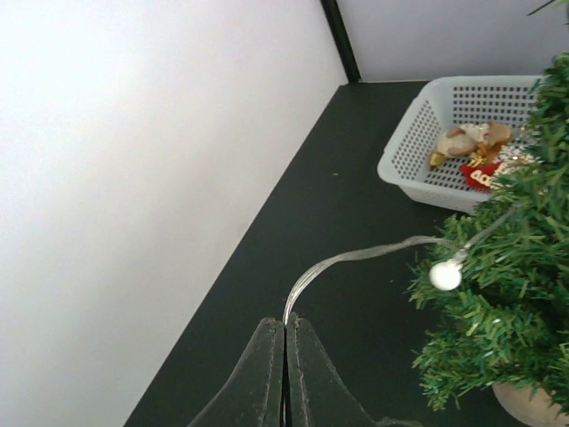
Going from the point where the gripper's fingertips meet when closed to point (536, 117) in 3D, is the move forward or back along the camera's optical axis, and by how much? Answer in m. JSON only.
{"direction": "forward", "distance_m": 0.054}

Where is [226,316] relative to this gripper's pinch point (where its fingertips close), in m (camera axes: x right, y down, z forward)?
(-0.120, 0.168, 0.604)

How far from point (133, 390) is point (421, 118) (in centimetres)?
75.6

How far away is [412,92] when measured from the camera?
0.838 meters

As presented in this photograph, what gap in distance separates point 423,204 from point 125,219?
0.529 m

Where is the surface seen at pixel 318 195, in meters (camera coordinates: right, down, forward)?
(0.072, -0.046, 0.777)

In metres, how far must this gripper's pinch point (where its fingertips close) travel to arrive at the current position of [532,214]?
0.162

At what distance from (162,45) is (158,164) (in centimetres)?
19.3

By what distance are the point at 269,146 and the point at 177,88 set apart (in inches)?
10.50

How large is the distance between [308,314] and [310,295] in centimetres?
3.5

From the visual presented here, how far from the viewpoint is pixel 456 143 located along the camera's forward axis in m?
0.669

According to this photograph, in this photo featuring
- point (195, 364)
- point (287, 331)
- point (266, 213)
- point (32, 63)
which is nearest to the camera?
point (287, 331)

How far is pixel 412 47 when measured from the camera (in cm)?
85.8

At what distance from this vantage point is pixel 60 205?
499 mm

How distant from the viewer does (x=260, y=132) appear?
781 mm

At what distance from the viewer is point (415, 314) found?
0.544 meters

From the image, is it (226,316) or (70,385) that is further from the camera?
(226,316)

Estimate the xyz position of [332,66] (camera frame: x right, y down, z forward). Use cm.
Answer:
(12.7, -40.5, 94.2)

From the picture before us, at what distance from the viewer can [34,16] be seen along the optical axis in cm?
43.3

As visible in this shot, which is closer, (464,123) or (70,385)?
(70,385)

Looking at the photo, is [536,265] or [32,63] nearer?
[536,265]

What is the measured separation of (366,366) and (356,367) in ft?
0.050

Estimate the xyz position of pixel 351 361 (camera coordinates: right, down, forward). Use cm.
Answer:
(10.3, 22.9, 54.6)

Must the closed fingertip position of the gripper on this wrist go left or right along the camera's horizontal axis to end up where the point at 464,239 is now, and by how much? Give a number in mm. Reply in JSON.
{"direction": "right", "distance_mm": 126}

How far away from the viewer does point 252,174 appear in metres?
0.791

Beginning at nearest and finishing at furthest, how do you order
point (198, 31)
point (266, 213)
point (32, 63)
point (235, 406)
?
point (235, 406) < point (32, 63) < point (198, 31) < point (266, 213)

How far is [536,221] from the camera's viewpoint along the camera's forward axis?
0.187m
